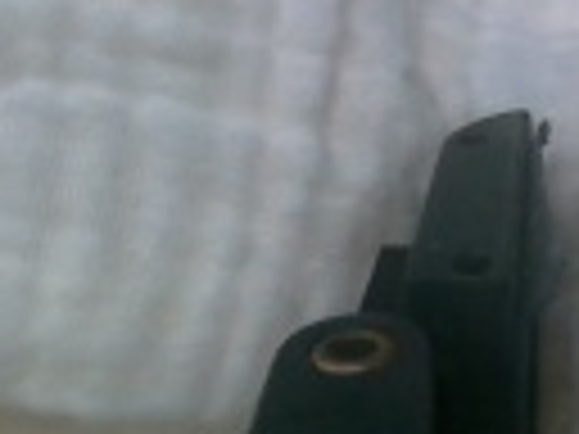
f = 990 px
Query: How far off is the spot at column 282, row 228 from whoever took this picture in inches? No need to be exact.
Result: 4
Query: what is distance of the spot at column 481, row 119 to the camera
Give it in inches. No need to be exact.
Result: 4
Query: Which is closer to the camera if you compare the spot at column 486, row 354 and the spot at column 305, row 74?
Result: spot at column 486, row 354
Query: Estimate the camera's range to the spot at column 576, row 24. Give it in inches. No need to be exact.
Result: 5
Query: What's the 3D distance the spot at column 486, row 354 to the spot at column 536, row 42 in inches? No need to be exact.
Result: 2
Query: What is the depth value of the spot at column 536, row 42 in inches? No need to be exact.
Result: 5
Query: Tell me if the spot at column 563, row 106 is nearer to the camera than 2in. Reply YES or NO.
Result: NO
